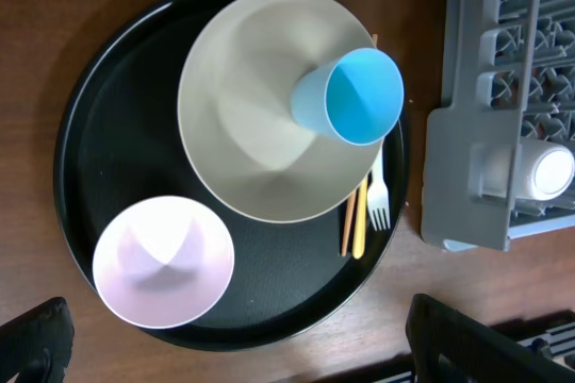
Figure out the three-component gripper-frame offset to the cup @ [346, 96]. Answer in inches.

4.0 inches to the right, 0.3 inches up and 10.7 inches forward to reach the cup @ [346, 96].

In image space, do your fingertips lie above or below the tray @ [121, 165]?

In the picture, the fingertips are below the tray @ [121, 165].

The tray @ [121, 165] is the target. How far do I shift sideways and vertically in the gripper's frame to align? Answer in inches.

Aligning the claw with the tray @ [121, 165] in the gripper's frame takes 4.4 inches to the left and 1.8 inches down.

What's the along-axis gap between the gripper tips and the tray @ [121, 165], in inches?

Around 9.0 inches forward.

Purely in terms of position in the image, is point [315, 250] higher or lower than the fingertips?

In the image, point [315, 250] appears higher than the fingertips.

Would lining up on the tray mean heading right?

Nope

